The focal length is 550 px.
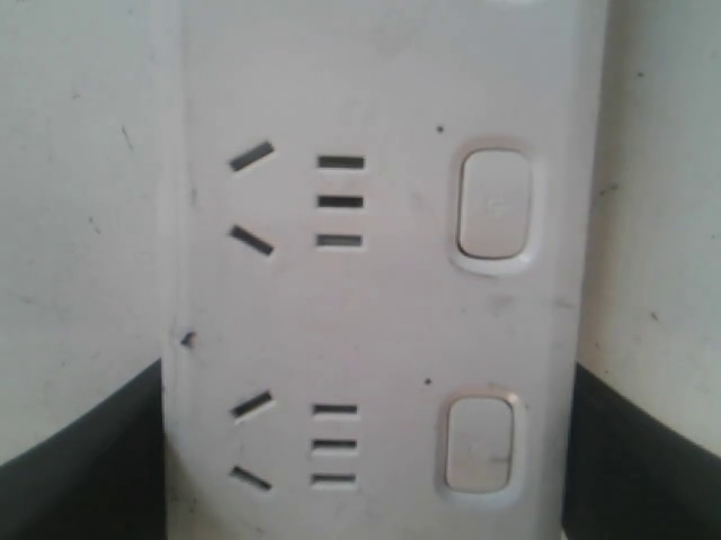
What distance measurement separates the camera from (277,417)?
9.2cm

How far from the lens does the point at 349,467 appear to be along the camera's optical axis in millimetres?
93

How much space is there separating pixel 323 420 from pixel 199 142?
0.161 ft

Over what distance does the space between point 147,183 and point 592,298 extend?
9.1 cm

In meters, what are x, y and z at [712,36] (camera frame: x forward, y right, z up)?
(0.103, 0.065, 0.038)

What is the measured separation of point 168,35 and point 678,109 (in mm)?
91

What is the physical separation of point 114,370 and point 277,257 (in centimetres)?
5.0

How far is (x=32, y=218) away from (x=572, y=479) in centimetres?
11.1

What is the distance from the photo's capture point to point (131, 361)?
0.372 ft

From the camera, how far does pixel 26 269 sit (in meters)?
0.110

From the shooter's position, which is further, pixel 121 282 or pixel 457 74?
pixel 121 282

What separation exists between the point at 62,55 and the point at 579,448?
0.115 meters

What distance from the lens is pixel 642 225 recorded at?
10.8cm

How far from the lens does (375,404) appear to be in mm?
91

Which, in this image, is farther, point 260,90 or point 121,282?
point 121,282

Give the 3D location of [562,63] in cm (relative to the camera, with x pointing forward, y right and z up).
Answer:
(8.6, 3.2, 2.8)

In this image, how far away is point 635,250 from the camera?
0.356ft

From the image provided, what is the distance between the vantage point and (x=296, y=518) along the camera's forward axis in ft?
0.307

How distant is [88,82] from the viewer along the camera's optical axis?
103mm

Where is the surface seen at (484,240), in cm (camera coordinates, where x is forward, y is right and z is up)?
(8.9, 2.0, 0.1)
